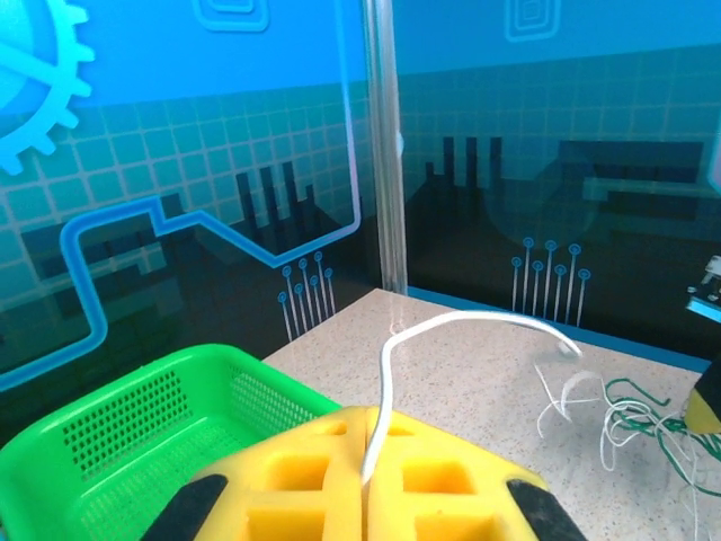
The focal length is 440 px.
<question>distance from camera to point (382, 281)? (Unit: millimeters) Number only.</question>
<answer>926</answer>
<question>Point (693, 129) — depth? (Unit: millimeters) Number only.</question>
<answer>540</answer>
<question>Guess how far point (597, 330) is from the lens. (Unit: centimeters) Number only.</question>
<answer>70.7</answer>
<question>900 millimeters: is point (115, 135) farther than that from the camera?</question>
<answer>no</answer>
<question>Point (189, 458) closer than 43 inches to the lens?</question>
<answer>yes</answer>
